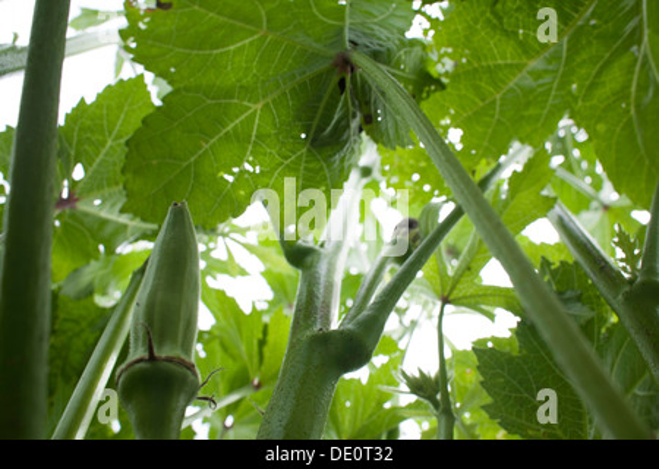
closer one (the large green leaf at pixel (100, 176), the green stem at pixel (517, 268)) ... the green stem
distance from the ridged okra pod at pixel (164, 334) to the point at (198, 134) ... 11 inches
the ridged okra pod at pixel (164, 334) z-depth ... 17 inches
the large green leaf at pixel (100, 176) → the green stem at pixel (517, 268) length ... 20 inches
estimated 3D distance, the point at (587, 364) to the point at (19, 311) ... 9 inches
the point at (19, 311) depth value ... 14 inches
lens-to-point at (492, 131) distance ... 29 inches
